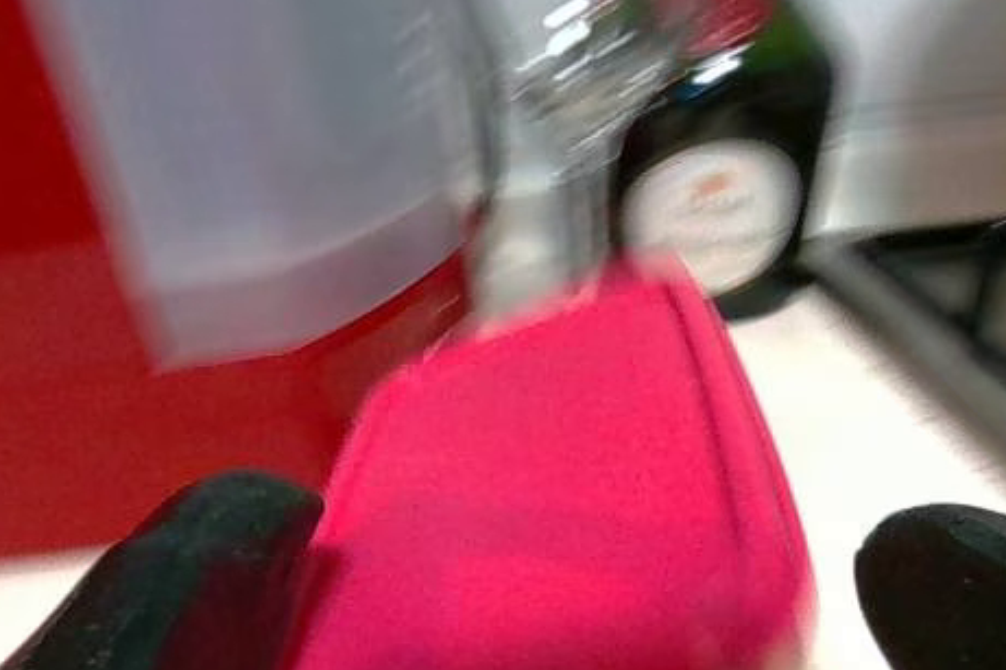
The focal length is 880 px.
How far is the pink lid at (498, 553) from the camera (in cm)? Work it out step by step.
True span ~ 6.0 cm
Opposite edges: (302, 631), (771, 446)
Span in the image = sqrt((771 - 302)**2 + (631 - 446)**2) = 504 px
Distance from the camera = focal length * true span / span in the image = 880 * 6.0 / 504 = 10.5 cm
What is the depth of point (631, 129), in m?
0.277
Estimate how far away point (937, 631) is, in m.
0.088
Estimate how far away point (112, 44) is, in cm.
16.7
